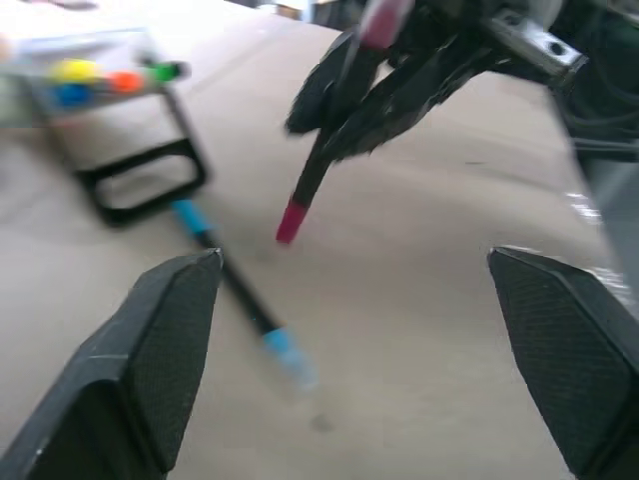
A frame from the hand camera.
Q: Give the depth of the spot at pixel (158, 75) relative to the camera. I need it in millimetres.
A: 221mm.
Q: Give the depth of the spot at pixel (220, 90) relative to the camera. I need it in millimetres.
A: 382mm.
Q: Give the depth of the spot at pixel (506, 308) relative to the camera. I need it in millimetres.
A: 93mm.
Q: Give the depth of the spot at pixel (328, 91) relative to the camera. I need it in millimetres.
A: 138mm.
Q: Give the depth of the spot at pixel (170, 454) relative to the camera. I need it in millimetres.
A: 68mm.
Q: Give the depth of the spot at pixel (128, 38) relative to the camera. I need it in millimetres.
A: 234mm.
